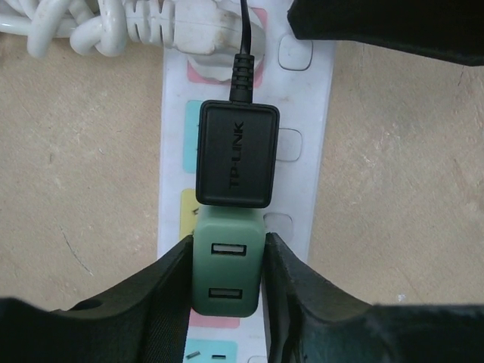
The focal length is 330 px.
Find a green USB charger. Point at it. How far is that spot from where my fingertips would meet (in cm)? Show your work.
Where the fingertips would meet: at (232, 237), depth ≈ 14.8 cm
Green USB charger: at (230, 227), depth ≈ 11.5 cm
Forward = object depth − fingertip depth = 11.5 − 14.8 = -3.3 cm
Right of the fingertips ≈ 0.1 cm
Down from the fingertips ≈ -0.9 cm
Total distance = √(forward² + right² + down²) = √((-3.3)² + 0.1² + (-0.9)²) = 3.4 cm
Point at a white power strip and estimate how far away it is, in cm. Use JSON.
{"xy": [293, 83], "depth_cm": 15.0}
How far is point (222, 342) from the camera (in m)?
0.177
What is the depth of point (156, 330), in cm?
8.0
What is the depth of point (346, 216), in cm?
19.5
